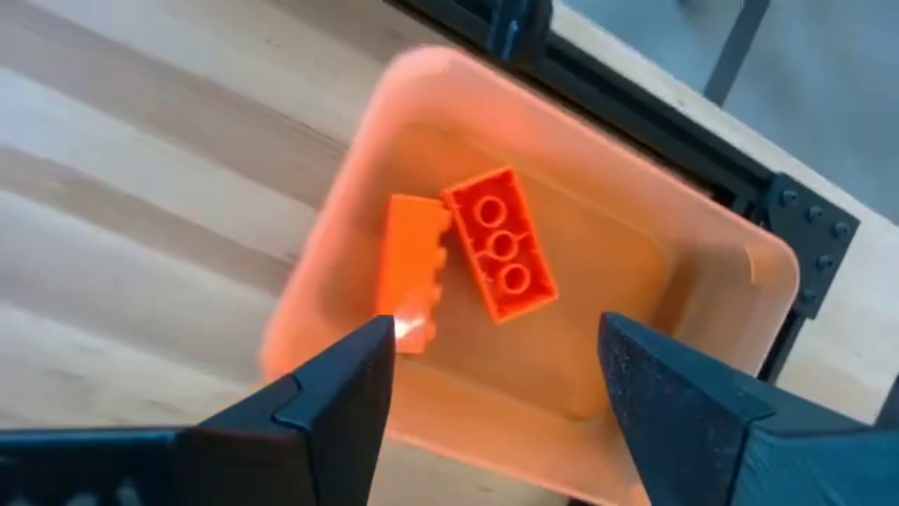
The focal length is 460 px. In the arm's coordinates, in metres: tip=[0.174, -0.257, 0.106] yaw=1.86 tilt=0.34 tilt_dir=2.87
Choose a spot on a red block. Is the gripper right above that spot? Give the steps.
Red block: pixel (485, 201)
Spot straight below the gripper: (444, 281)
Error right in the picture ≈ 0.019 m
Error up in the picture ≈ 0.034 m
Picture right, in the arm's axes = (cos(yaw), sin(yaw)) = (cos(1.86), sin(1.86)) = (-0.285, 0.958)
Picture up, in the arm's axes = (-sin(yaw), cos(yaw)) = (-0.958, -0.285)
Move = error right × picture right + error up × picture up = 0.019 × (-0.285, 0.958) + 0.034 × (-0.958, -0.285) = (-0.038, 0.009) m
Goal = tip + move = (0.174, -0.257) + (-0.038, 0.009) = (0.136, -0.248) m
Distance to move = √((-0.038)² + 0.009²) = 0.039 m
Lined up (within 0.02 m)? 0.039 ≥ 0.02, so no
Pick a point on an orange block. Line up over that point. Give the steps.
Orange block: pixel (413, 255)
Spot straight below the gripper: (444, 281)
Error right in the picture ≈ -0.013 m
Error up in the picture ≈ 0.012 m
Picture right, in the arm's axes = (cos(yaw), sin(yaw)) = (cos(1.86), sin(1.86)) = (-0.285, 0.958)
Picture up, in the arm's axes = (-sin(yaw), cos(yaw)) = (-0.958, -0.285)
Move = error right × picture right + error up × picture up = -0.013 × (-0.285, 0.958) + 0.012 × (-0.958, -0.285) = (-0.008, -0.016) m
Goal = tip + move = (0.174, -0.257) + (-0.008, -0.016) = (0.166, -0.273) m
Distance to move = √((-0.008)² + (-0.016)²) = 0.018 m
Already lined up (within 0.02 m)? 0.018 < 0.02, so yes
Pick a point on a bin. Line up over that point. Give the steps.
Bin: pixel (656, 257)
Spot straight below the gripper: (444, 281)
Error right in the picture ≈ 0.123 m
Error up in the picture ≈ 0.006 m
Picture right, in the arm's axes = (cos(yaw), sin(yaw)) = (cos(1.86), sin(1.86)) = (-0.285, 0.958)
Picture up, in the arm's axes = (-sin(yaw), cos(yaw)) = (-0.958, -0.285)
Move = error right × picture right + error up × picture up = 0.123 × (-0.285, 0.958) + 0.006 × (-0.958, -0.285) = (-0.041, 0.116) m
Goal = tip + move = (0.174, -0.257) + (-0.041, 0.116) = (0.133, -0.141) m
Distance to move = √((-0.041)² + 0.116²) = 0.123 m
Already lined up (within 0.02 m)? 0.123 ≥ 0.02, so no
